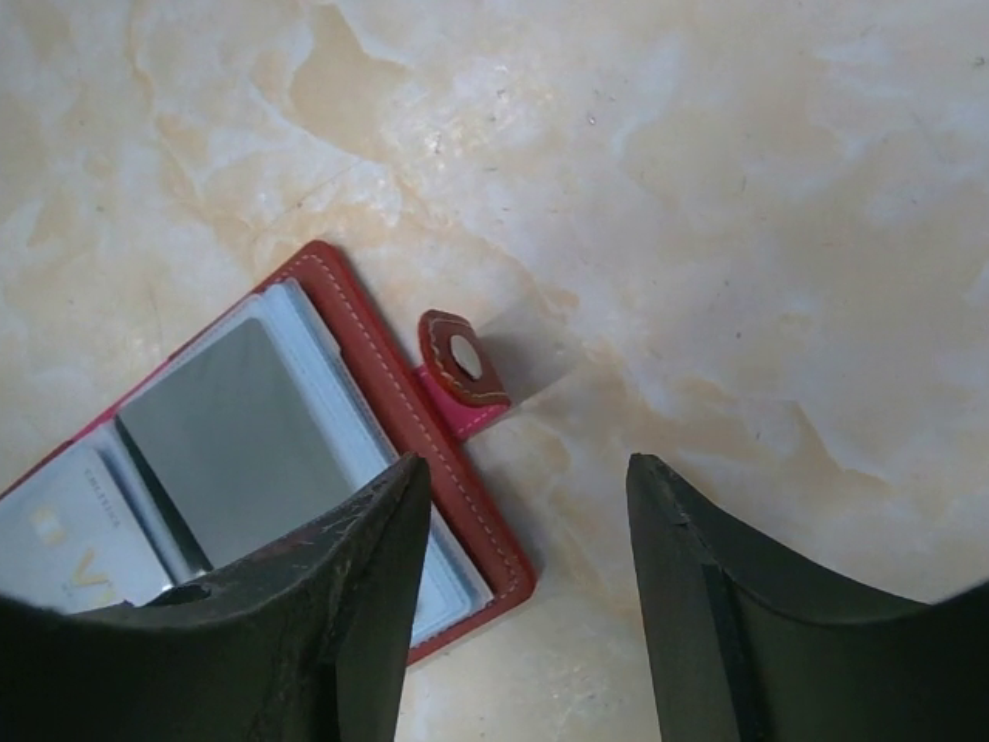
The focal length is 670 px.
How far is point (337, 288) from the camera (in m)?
0.167
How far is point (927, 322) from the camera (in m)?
0.141
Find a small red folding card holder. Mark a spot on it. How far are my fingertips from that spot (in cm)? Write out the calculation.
Where the fingertips would meet: at (531, 468), depth ≈ 14.9 cm
Small red folding card holder: at (436, 413), depth ≈ 16.5 cm
Forward = object depth − fingertip depth = 16.5 − 14.9 = 1.6 cm
Right of the fingertips ≈ -2.4 cm
Down from the fingertips ≈ -1.1 cm
Distance = √(forward² + right² + down²) = √(1.6² + (-2.4)² + (-1.1)²) = 3.1 cm
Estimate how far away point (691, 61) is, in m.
0.149
